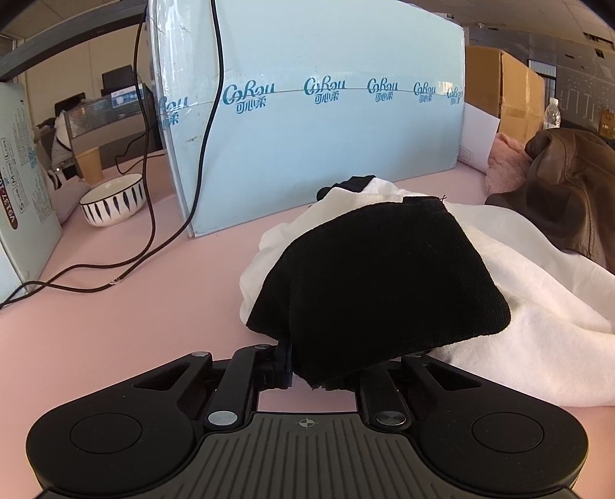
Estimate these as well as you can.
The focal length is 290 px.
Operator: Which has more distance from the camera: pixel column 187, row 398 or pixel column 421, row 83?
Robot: Pixel column 421, row 83.
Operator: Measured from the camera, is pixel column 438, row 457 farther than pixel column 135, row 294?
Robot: No.
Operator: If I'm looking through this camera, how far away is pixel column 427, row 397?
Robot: 6.8cm.
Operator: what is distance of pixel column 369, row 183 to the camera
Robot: 27.6cm.
